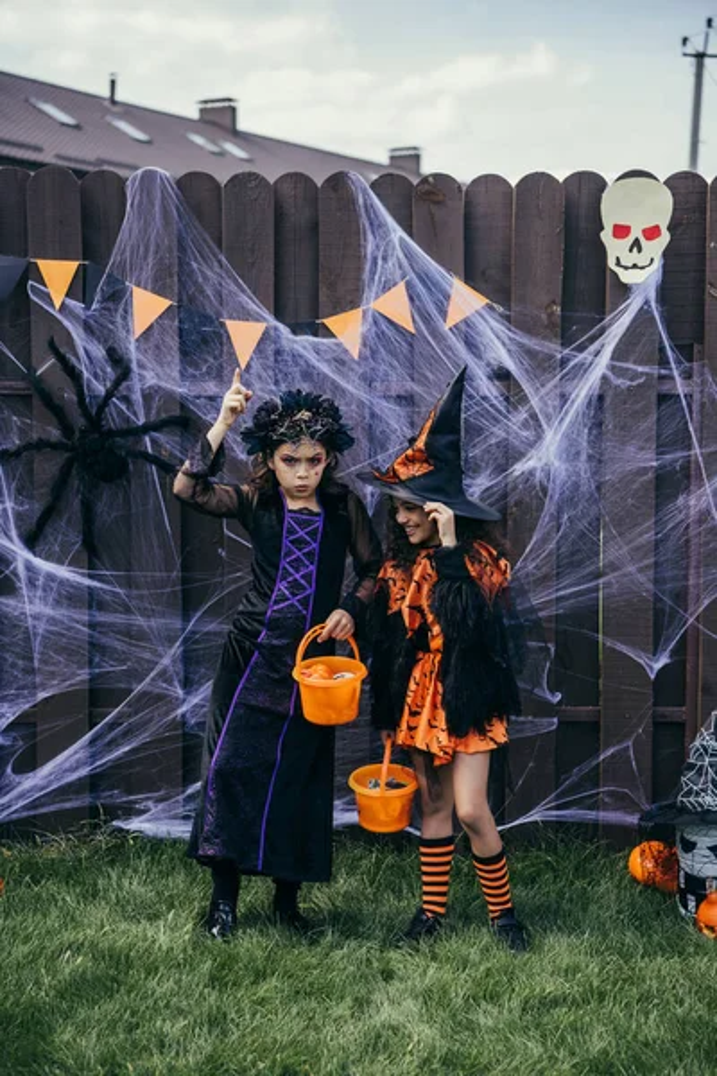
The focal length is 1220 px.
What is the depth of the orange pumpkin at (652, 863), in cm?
410.5
